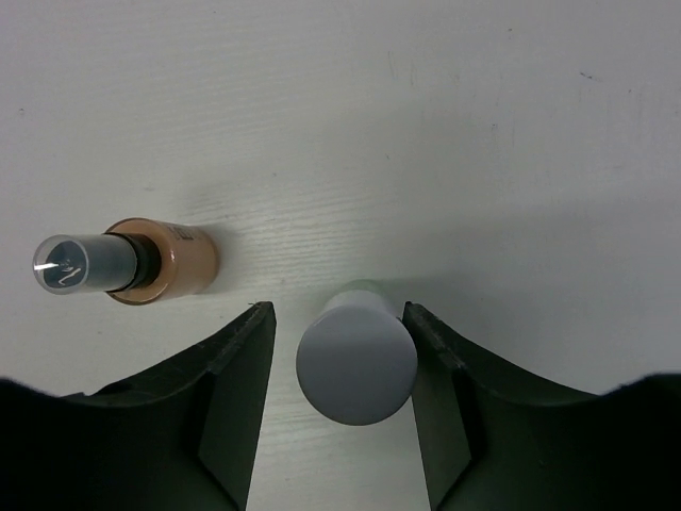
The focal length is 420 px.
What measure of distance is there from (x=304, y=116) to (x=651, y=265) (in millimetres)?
194

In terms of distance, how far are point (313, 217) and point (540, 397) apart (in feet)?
0.543

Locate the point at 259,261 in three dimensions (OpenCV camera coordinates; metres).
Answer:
(-0.041, 0.004, 0.221)

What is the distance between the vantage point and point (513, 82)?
21.5cm

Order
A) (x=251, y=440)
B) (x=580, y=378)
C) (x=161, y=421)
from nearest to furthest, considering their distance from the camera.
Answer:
(x=161, y=421) → (x=251, y=440) → (x=580, y=378)

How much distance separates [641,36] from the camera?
0.212 metres

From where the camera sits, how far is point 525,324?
0.700 feet

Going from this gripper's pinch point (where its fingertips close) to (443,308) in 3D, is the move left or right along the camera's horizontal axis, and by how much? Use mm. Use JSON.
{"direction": "right", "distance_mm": 55}

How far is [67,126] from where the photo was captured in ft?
0.744

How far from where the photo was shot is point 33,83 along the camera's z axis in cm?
22.8

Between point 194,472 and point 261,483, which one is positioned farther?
point 261,483

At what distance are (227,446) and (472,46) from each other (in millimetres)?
217

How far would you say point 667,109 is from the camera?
0.211 m

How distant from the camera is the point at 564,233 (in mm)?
213

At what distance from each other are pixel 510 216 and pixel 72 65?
24.9 cm

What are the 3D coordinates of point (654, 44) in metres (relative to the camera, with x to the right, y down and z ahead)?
(0.162, -0.107, 0.211)

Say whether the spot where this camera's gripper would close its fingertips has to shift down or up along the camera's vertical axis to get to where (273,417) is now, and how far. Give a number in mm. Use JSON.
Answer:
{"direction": "down", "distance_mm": 65}

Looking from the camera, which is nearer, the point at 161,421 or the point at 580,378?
the point at 161,421

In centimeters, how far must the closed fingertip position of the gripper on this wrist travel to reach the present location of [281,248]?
8.0

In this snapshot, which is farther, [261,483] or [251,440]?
[261,483]

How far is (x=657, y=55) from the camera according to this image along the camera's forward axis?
211 millimetres

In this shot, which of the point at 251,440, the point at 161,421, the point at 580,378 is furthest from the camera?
the point at 580,378

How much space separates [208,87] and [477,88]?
0.465 ft

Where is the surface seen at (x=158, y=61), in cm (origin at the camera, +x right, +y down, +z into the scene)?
(-9.7, -10.4, 22.5)

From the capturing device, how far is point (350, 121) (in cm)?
21.9

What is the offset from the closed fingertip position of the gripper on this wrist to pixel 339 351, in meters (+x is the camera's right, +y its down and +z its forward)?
(0.001, 0.003, -0.047)

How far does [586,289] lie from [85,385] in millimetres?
269
